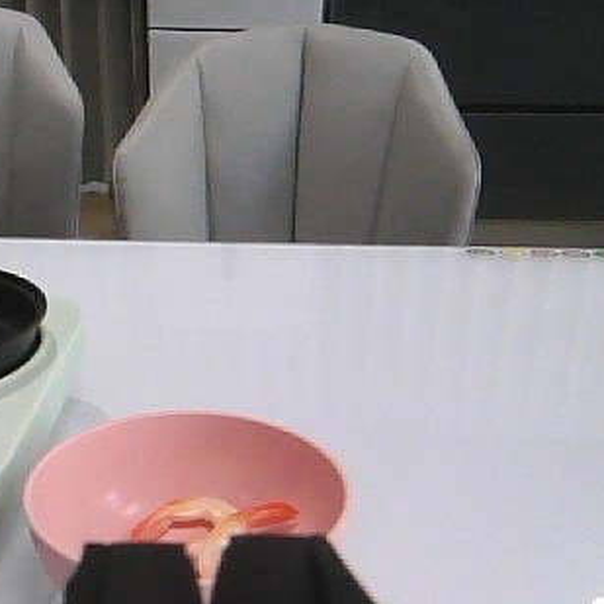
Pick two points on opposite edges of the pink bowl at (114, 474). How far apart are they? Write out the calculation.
Real size ≈ 13.3 cm
Opposite edges: (28, 515), (331, 456)
Size in pixels = √((331 − 28)² + (515 − 456)²) = 309 px
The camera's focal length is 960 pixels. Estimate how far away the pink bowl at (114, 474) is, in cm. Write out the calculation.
Distance from the camera = focal length × real size / size in pixels = 960 × 13.3 / 309 = 41.3 cm
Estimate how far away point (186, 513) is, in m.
0.442
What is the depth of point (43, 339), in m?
0.529
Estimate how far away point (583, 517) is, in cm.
48.3
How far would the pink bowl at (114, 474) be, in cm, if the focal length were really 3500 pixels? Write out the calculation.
Distance from the camera = focal length × real size / size in pixels = 3500 × 13.3 / 309 = 150.6 cm
